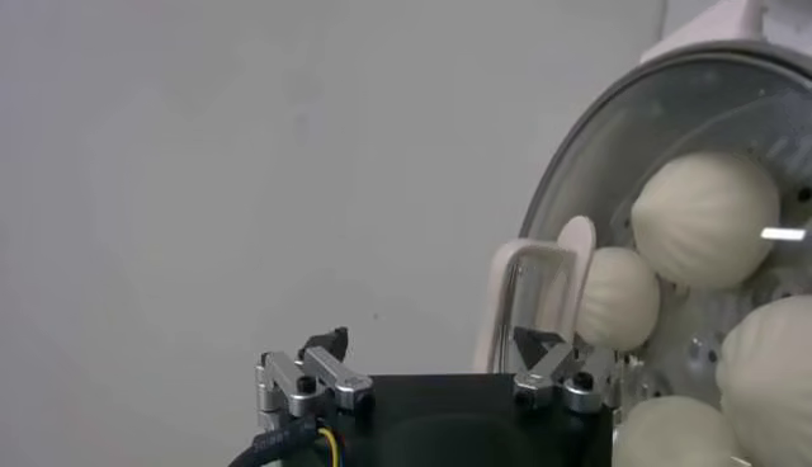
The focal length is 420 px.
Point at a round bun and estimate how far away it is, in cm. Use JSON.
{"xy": [706, 204], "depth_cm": 21.9}
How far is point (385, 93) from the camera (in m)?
0.519
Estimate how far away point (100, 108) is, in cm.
48.2
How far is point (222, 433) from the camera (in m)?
0.514
